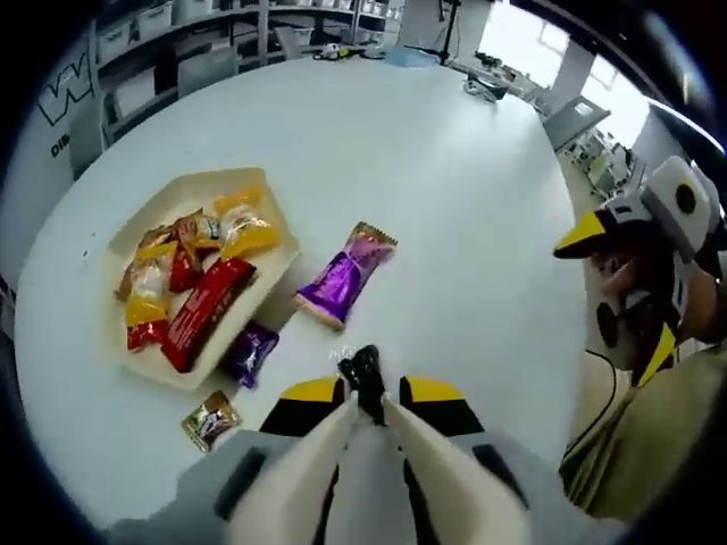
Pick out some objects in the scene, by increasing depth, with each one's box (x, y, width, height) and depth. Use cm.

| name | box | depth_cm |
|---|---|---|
| brown gold wrapped candy | [182, 391, 59, 62] | 10.8 |
| red candy bar | [161, 258, 95, 114] | 12.3 |
| dark purple wrapped candy | [222, 321, 57, 68] | 13.1 |
| purple candy bar | [296, 223, 100, 105] | 15.8 |
| yellow wrapped candy | [214, 184, 65, 76] | 16.6 |

